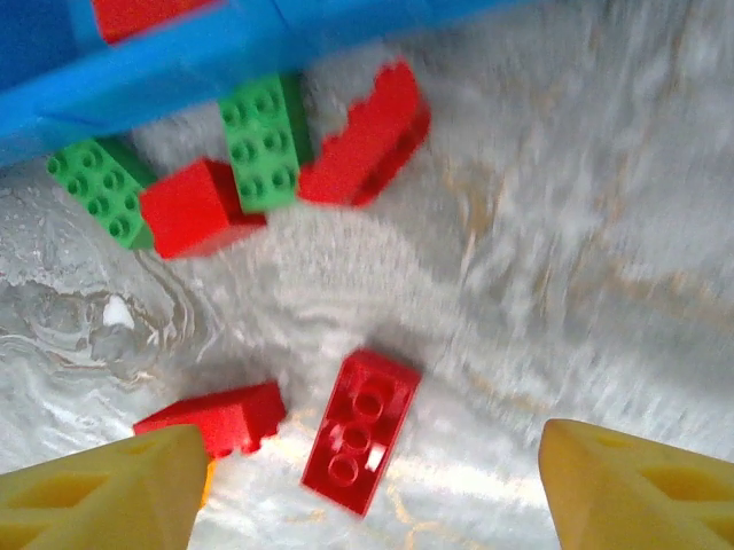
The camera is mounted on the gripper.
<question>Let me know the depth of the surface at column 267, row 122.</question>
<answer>7.4 in</answer>
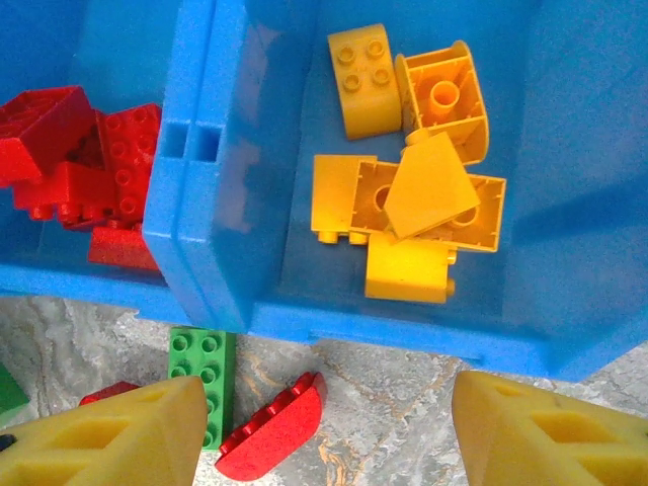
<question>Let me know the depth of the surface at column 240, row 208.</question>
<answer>5.7 in</answer>
